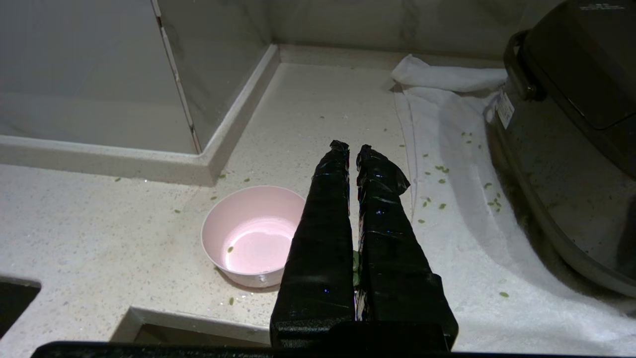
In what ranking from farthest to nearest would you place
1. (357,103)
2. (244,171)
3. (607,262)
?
(357,103) > (244,171) > (607,262)

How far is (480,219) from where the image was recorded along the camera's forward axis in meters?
0.399

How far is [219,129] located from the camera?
1.514 ft

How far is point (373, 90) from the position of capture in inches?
25.00

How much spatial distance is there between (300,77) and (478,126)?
356mm

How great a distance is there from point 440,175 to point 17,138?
587 mm

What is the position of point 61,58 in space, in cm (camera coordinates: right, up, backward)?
(-27.5, 13.3, -35.1)

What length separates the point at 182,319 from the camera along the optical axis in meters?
0.318

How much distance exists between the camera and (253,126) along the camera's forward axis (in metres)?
0.548

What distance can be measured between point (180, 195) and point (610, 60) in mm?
469

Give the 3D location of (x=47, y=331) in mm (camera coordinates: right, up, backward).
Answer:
(-250, -139, -303)

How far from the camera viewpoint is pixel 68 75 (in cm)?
36.4

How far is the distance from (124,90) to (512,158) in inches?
18.08

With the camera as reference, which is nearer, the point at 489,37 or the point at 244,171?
the point at 244,171

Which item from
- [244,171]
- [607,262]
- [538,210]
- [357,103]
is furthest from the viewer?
[357,103]

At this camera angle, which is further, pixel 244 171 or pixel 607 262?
pixel 244 171

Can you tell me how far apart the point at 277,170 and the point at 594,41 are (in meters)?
0.372

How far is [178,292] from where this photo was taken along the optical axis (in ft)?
1.086

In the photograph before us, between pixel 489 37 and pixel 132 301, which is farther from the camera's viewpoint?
pixel 489 37

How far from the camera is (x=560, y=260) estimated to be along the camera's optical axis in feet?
1.163

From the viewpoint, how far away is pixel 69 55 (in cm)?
34.7

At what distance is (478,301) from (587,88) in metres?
0.220

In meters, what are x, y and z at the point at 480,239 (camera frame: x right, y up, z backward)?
(0.189, -0.066, -0.377)
